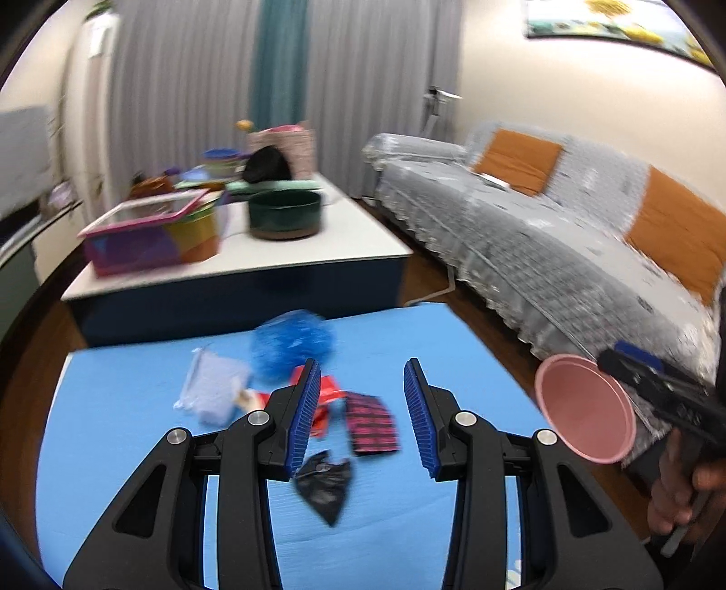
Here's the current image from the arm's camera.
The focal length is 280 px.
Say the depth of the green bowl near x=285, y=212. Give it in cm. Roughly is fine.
Its depth is about 40 cm.
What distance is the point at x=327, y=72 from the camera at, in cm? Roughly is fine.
Roughly 157 cm from the viewpoint.
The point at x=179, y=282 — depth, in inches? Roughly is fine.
13 in, roughly.
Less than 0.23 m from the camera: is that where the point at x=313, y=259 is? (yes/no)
no
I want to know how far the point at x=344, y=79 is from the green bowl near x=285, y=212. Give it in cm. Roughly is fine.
Somewhere around 194 cm.
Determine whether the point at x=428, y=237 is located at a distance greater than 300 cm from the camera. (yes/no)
no
